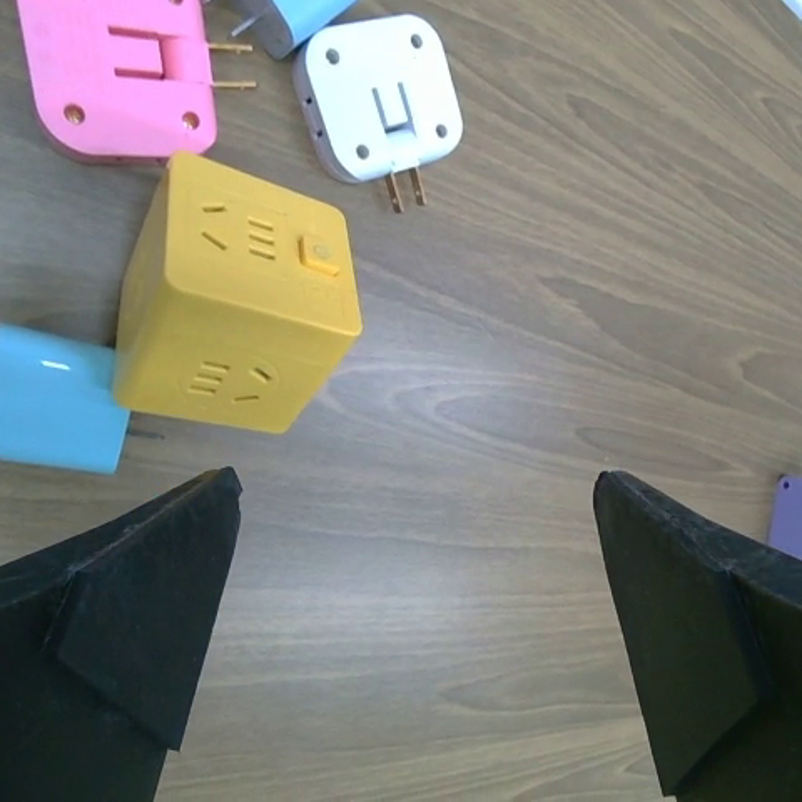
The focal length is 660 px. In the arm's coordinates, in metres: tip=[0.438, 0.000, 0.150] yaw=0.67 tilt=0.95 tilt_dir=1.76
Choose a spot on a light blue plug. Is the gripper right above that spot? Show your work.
Light blue plug: at (45, 403)
Spot straight below the gripper: (276, 438)
Gap right in the image ≈ -0.070 m
Gap up in the image ≈ 0.015 m
Image right, in the arm's axes = (cos(yaw), sin(yaw)) = (cos(0.67), sin(0.67)) = (0.784, 0.621)
Image up, in the arm's axes = (-sin(yaw), cos(yaw)) = (-0.621, 0.784)
Move = gap right × image right + gap up × image up = -0.070 × (0.784, 0.621) + 0.015 × (-0.621, 0.784) = (-0.064, -0.032) m
Target = tip + move = (0.438, 0.000) + (-0.064, -0.032) = (0.374, -0.032) m
Length of the move = √((-0.064)² + (-0.032)²) = 0.072 m
Lined up (within 0.02 m)? 0.072 ≥ 0.02, so no
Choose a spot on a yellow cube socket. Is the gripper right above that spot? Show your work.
Yellow cube socket: at (239, 293)
Spot straight below the gripper: (276, 438)
Gap right in the image ≈ -0.024 m
Gap up in the image ≈ 0.046 m
Image right, in the arm's axes = (cos(yaw), sin(yaw)) = (cos(0.67), sin(0.67)) = (0.784, 0.621)
Image up, in the arm's axes = (-sin(yaw), cos(yaw)) = (-0.621, 0.784)
Move = gap right × image right + gap up × image up = -0.024 × (0.784, 0.621) + 0.046 × (-0.621, 0.784) = (-0.047, 0.021) m
Target = tip + move = (0.438, 0.000) + (-0.047, 0.021) = (0.391, 0.021) m
Length of the move = √((-0.047)² + 0.021²) = 0.051 m
Lined up (within 0.02 m)? 0.051 ≥ 0.02, so no
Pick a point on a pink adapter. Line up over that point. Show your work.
Pink adapter: at (122, 76)
Spot straight below the gripper: (276, 438)
Gap right in the image ≈ -0.043 m
Gap up in the image ≈ 0.121 m
Image right, in the arm's axes = (cos(yaw), sin(yaw)) = (cos(0.67), sin(0.67)) = (0.784, 0.621)
Image up, in the arm's axes = (-sin(yaw), cos(yaw)) = (-0.621, 0.784)
Move = gap right × image right + gap up × image up = -0.043 × (0.784, 0.621) + 0.121 × (-0.621, 0.784) = (-0.109, 0.068) m
Target = tip + move = (0.438, 0.000) + (-0.109, 0.068) = (0.329, 0.068) m
Length of the move = √((-0.109)² + 0.068²) = 0.128 m
Lined up before the move (within 0.02 m)? 0.128 ≥ 0.02, so no
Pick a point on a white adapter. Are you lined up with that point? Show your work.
White adapter: at (385, 99)
Spot straight below the gripper: (276, 438)
Gap right in the image ≈ 0.053 m
Gap up in the image ≈ 0.131 m
Image right, in the arm's axes = (cos(yaw), sin(yaw)) = (cos(0.67), sin(0.67)) = (0.784, 0.621)
Image up, in the arm's axes = (-sin(yaw), cos(yaw)) = (-0.621, 0.784)
Move = gap right × image right + gap up × image up = 0.053 × (0.784, 0.621) + 0.131 × (-0.621, 0.784) = (-0.040, 0.136) m
Target = tip + move = (0.438, 0.000) + (-0.040, 0.136) = (0.398, 0.136) m
Length of the move = √((-0.040)² + 0.136²) = 0.142 m
Lined up (within 0.02 m)? 0.142 ≥ 0.02, so no
